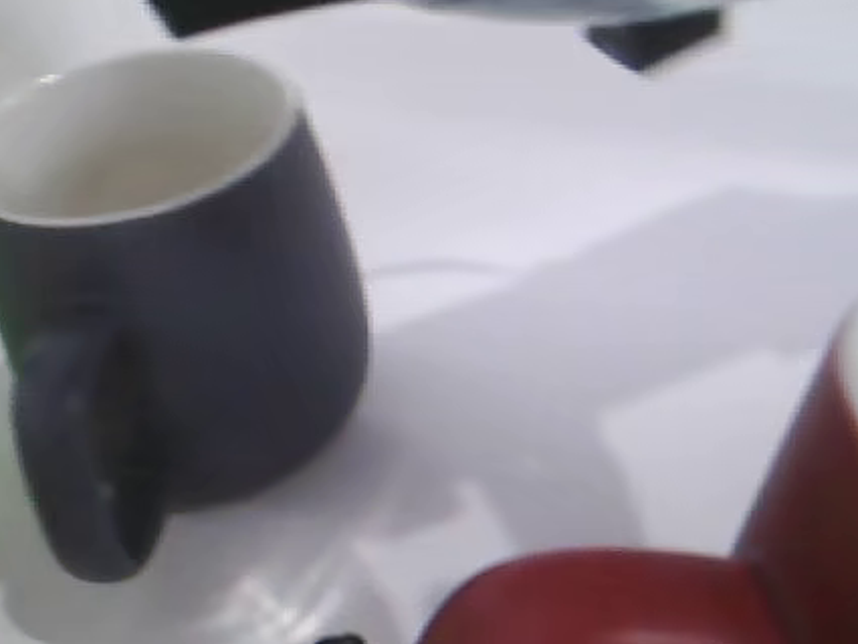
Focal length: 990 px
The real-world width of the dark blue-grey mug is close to 8 cm.
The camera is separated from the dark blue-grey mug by 20 cm.
